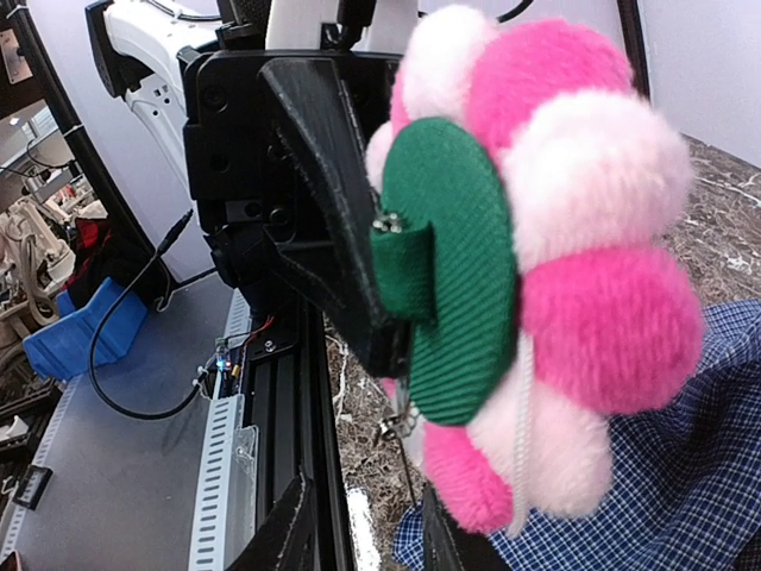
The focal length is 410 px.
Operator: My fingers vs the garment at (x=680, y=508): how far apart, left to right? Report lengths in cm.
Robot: That's 15.7 centimeters right.
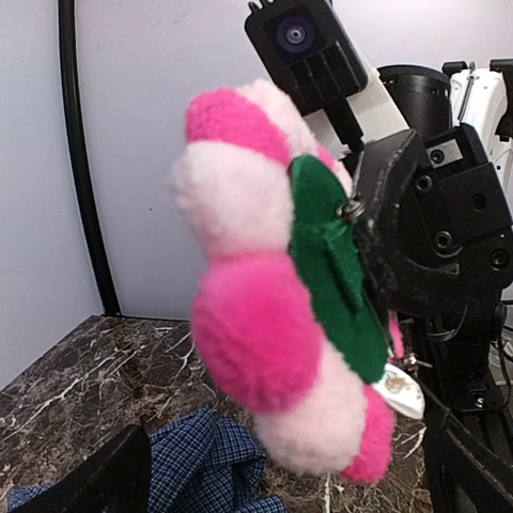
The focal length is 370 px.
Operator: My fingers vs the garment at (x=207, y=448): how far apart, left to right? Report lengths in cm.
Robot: That's 6.4 centimeters left.
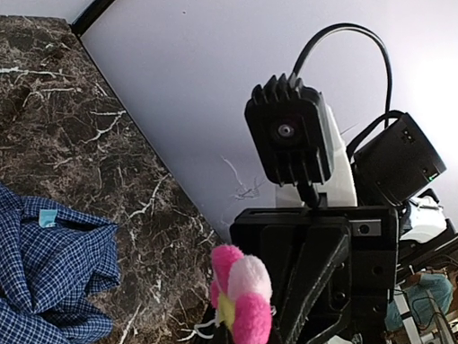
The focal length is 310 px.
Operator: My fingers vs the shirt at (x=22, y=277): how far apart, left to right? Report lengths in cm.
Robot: That's 18.5 centimeters left.
